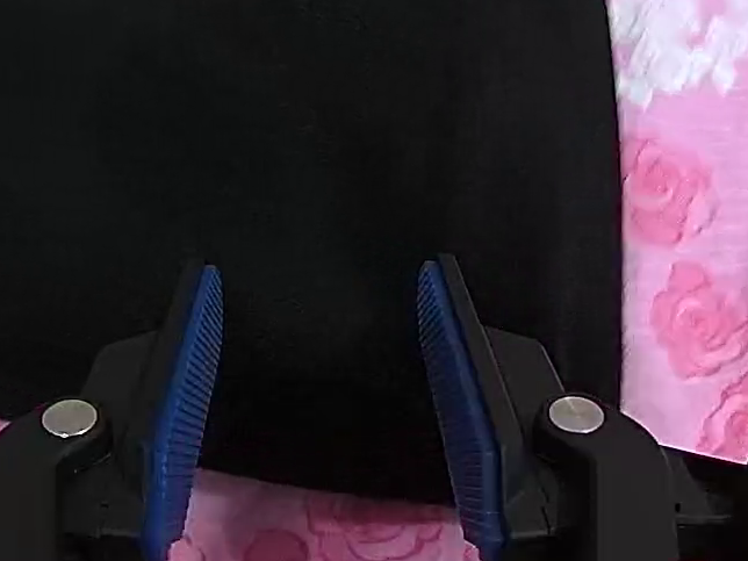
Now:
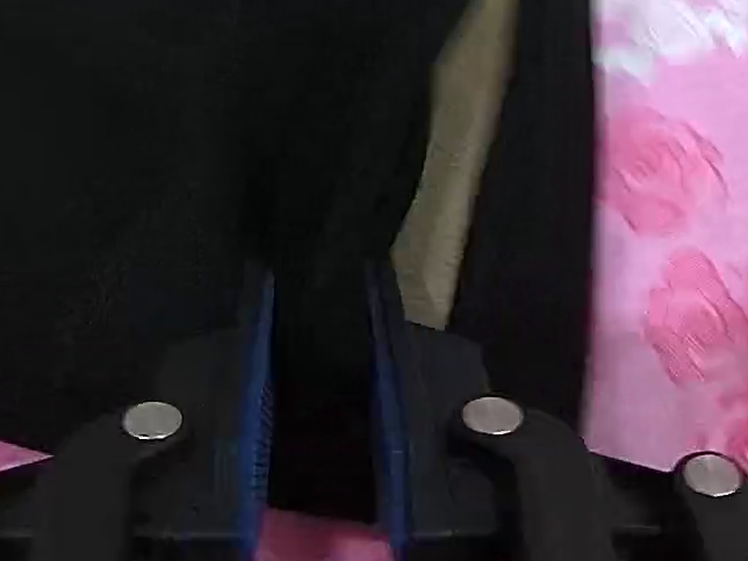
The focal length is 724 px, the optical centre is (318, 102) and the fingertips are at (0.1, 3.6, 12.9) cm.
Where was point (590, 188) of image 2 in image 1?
[619, 206]
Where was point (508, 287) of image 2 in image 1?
[544, 290]
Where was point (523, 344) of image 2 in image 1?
[561, 339]
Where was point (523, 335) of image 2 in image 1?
[562, 334]
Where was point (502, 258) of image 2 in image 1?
[538, 264]
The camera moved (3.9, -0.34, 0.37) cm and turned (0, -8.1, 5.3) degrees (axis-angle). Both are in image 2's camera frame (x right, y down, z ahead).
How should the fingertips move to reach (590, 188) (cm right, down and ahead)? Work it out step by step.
In image 1: (619, 206)
Lens distortion: noticeable, but triangulation still works here
With the camera's turn undone = (619, 206) rotated by (0, 8.1, -5.3) degrees = (757, 178)
Disparity in x = 757 - 590 = 167 px
Pixels from centre = 757 - 318 = 439 px
Depth = (focal length × move right - pixels from centre × move ahead) / disparity = (724 × 3.9 - 439 × 0.37) / 167 = (2823.6 - 162.43) / 167 = 2661.17 / 167 = 15.9 cm
Right of the camera ≈ 6.3 cm
Down from the camera ≈ 2.0 cm
Offset = (right, down, depth) - fingertips = (6.3, 2.0, 15.9) - (0.1, 3.6, 12.9) = (6.2, -1.6, 3.0) cm
If I closed now, would that point be between the fingertips? no
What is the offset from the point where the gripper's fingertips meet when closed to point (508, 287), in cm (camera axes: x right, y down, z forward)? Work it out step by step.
In image 1: (544, 290)
Lens distortion: noticeable, but triangulation still works here
With the camera's turn undone = (544, 290) rotated by (0, 8.1, -5.3) degrees = (680, 273)
Disparity in x = 680 - 508 = 172 px
Pixels from centre = 680 - 318 = 362 px
Depth = (focal length × move right - pixels from centre × move ahead) / disparity = (724 × 3.9 - 362 × 0.37) / 172 = (2823.6 - 133.94) / 172 = 2689.66 / 172 = 15.6 cm
Right of the camera ≈ 4.3 cm
Down from the camera ≈ 4.2 cm
Offset = (right, down, depth) - fingertips = (4.3, 4.2, 15.6) - (0.1, 3.6, 12.9) = (4.2, 0.6, 2.7) cm
If I closed now, would that point be between the fingertips? no
